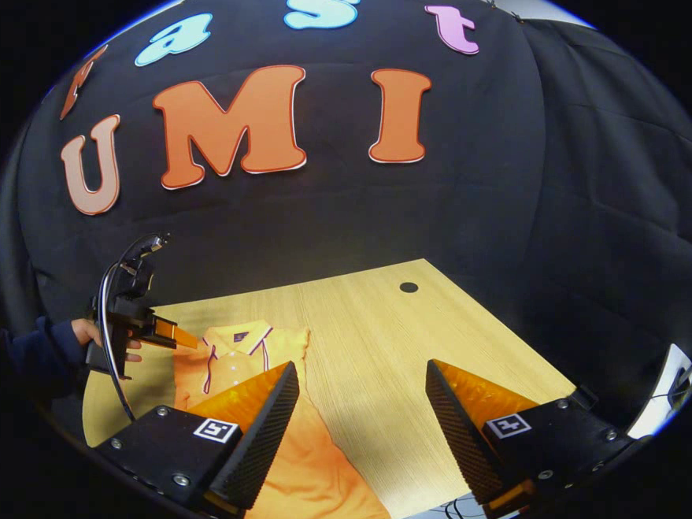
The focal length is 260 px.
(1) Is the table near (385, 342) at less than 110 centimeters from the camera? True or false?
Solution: True
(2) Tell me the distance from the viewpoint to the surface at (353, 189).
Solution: 62.3 centimeters
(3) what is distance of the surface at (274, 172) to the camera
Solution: 54.7 centimeters
